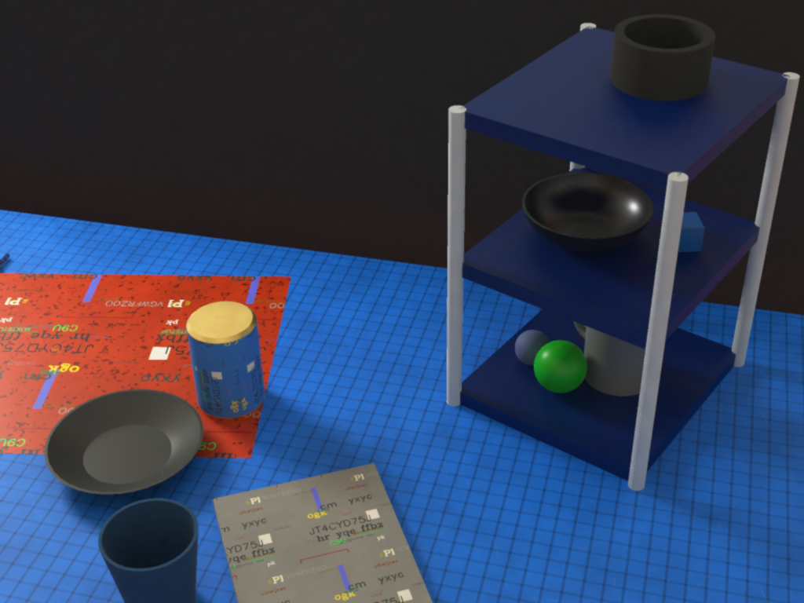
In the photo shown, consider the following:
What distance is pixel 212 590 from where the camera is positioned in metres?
1.07

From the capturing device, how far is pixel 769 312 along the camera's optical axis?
141.6 cm

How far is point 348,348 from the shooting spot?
4.496 feet

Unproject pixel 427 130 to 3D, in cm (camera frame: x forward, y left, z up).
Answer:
(151.6, -3.3, 22.1)

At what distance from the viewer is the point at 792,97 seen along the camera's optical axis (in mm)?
1139

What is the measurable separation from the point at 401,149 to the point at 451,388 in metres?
0.41

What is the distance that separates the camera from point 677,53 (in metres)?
1.07

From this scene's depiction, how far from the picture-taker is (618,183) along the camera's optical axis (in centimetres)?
124.0

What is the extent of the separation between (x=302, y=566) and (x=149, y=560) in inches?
5.51

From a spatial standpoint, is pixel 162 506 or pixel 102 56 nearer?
pixel 162 506

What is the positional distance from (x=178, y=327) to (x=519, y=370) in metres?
0.42

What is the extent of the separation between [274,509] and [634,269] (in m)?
0.43

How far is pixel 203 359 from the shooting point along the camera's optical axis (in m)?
1.22

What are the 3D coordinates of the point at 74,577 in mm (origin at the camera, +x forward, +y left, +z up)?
(1089, 305, -257)

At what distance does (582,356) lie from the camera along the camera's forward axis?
1.25 m

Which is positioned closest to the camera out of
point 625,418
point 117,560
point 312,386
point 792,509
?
point 117,560

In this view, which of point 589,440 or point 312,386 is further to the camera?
point 312,386
